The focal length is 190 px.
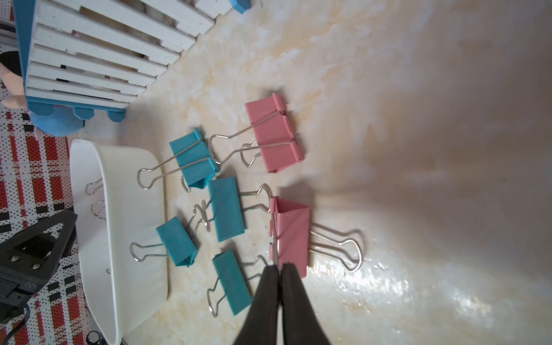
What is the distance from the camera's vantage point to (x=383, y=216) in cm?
11.6

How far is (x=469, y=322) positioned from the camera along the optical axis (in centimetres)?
9.7

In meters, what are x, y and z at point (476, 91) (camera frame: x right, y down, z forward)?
(0.092, -0.034, 0.089)

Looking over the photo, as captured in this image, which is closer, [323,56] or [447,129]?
[447,129]

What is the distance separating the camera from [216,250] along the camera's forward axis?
0.695 feet

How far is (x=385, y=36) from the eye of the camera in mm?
107

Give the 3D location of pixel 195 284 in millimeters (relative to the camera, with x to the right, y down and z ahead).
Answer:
(-103, 134, 243)

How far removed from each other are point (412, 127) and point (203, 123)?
18.4 cm

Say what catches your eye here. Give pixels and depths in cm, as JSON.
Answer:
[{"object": "pink clip", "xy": [292, 236], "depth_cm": 13.4}]

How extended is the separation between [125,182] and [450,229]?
285 mm

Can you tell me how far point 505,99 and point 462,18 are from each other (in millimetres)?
40

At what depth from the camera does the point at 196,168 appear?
19.2 cm

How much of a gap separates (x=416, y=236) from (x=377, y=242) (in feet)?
0.07

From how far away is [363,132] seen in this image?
0.387 feet

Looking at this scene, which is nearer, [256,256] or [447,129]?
[447,129]

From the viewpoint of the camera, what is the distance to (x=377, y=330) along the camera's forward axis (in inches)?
4.85

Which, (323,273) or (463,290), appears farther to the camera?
(323,273)

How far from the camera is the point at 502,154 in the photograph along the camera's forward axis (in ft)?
0.28
